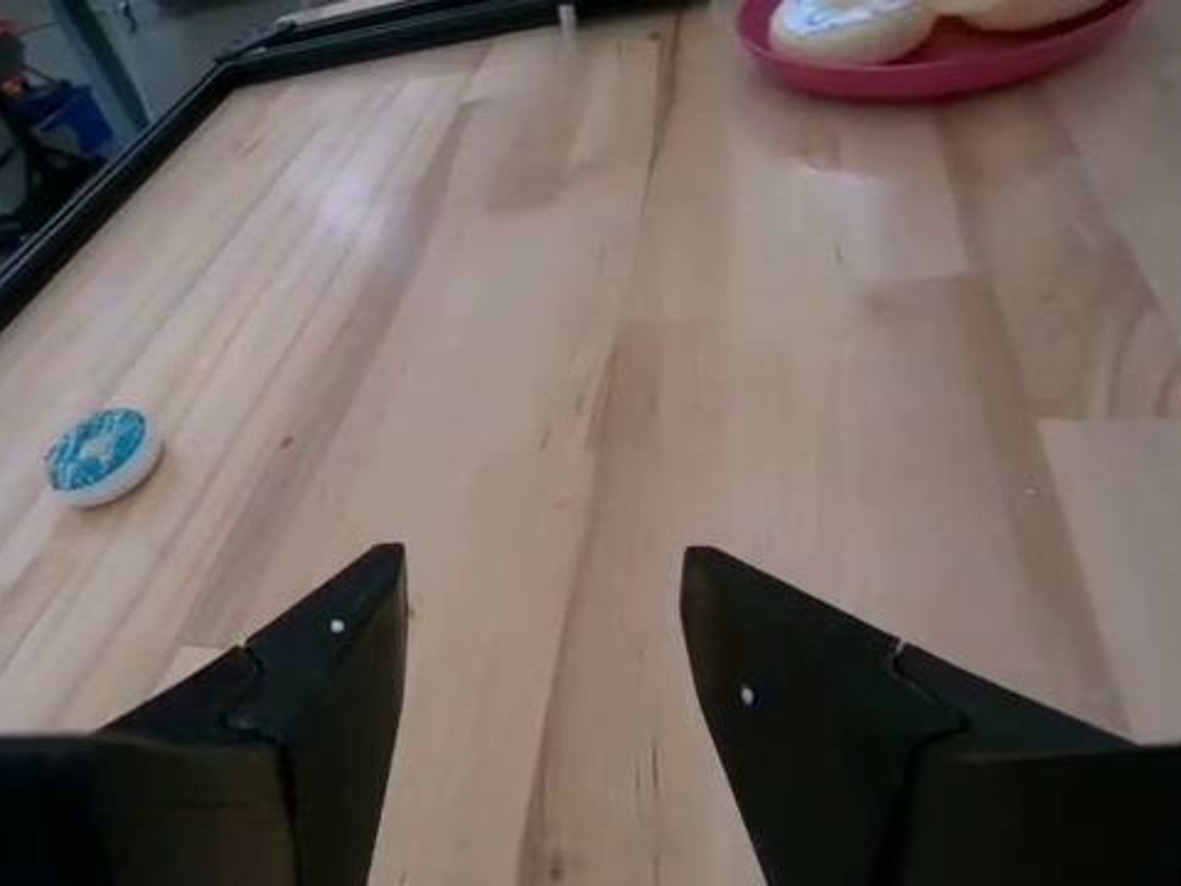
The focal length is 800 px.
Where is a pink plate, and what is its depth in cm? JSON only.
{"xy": [970, 60], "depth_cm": 36.9}
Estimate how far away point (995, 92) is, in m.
0.378
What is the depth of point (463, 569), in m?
0.263
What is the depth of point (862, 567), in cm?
22.6
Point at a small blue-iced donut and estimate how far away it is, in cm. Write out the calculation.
Location: (102, 458)
Opposite edges: (52, 488), (151, 428)
Span in pixels = √((151 - 52)² + (488 - 428)²) = 116 px
Physical span ≈ 4.6 cm
Depth = focal length × physical span / span in pixels = 800 × 4.6 / 116 = 31.7 cm
